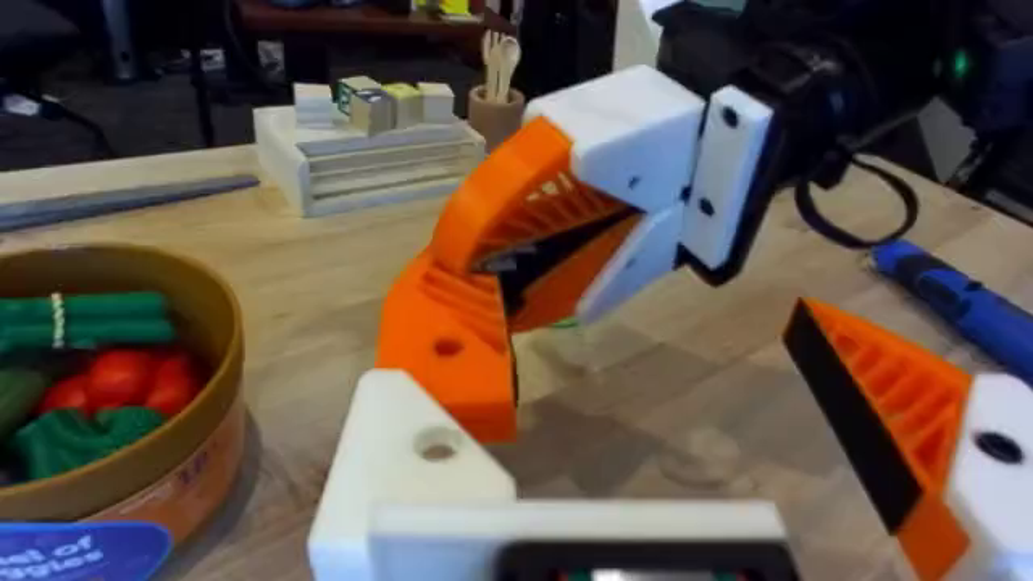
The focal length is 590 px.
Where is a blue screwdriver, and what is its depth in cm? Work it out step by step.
Pixel: (988, 320)
Edge pixels: (949, 322), (980, 282)
Size in the image = sqrt((980 - 949)**2 + (322 - 282)**2) = 51 px
True size ~ 4.3 cm
Distance from the camera = focal length * true size / size in the image = 590 * 4.3 / 51 = 49.7 cm
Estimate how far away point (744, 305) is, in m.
0.508
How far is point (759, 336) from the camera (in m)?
0.478
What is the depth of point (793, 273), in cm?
56.9
